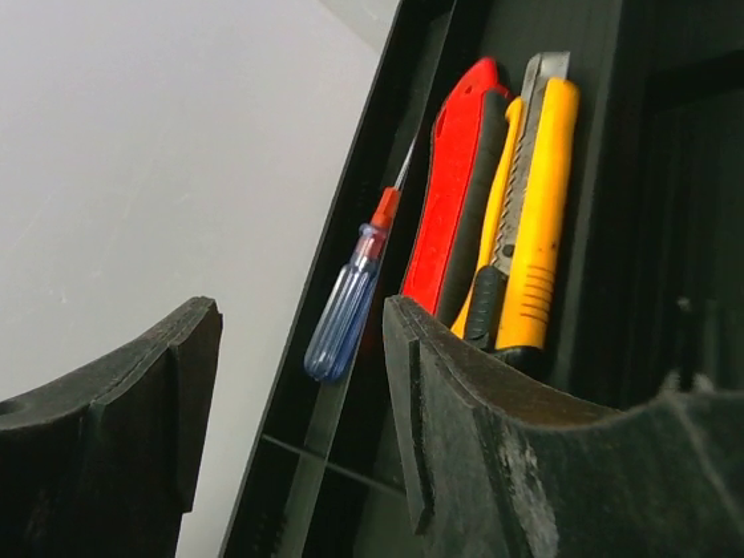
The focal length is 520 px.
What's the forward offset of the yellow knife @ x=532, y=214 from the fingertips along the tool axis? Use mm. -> 44
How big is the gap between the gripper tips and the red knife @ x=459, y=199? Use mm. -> 97
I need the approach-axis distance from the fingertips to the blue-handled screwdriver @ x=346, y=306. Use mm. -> 63
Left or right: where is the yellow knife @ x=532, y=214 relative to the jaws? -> right
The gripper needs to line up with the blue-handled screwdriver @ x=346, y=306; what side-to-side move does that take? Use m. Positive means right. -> +0.018
